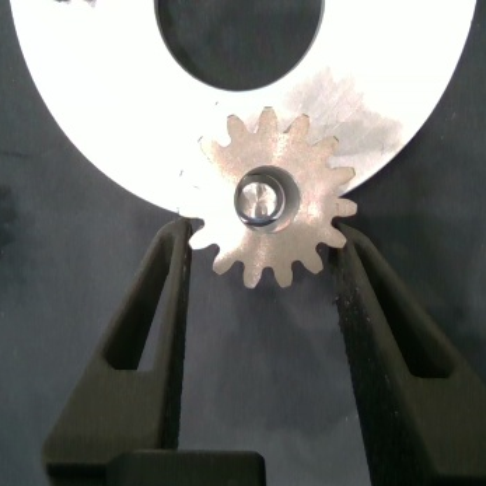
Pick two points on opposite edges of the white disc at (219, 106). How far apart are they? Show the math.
Actual size ≈ 12.3 cm
Endpoints: (48, 106), (433, 106)
Size in pixels = 433 - 48 = 385 px
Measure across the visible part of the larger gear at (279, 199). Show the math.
Actual size ≈ 3.7 cm
Endpoints: (203, 191), (356, 209)
Size in pixels = √((356 - 203)² + (209 - 191)²) = 154 px
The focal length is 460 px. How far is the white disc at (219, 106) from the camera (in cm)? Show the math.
Distance = focal length × actual size / size in pixels = 460 × 12.3 / 385 = 14.7 cm
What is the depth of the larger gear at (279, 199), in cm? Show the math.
Distance = focal length × actual size / size in pixels = 460 × 3.7 / 154 = 11.1 cm
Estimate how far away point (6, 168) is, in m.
0.162
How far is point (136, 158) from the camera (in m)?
0.153
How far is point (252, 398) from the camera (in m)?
0.198
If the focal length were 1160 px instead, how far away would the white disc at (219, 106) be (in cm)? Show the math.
Distance = focal length × actual size / size in pixels = 1160 × 12.3 / 385 = 37.1 cm
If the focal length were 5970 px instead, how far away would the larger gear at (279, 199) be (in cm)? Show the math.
Distance = focal length × actual size / size in pixels = 5970 × 3.7 / 154 = 143.4 cm
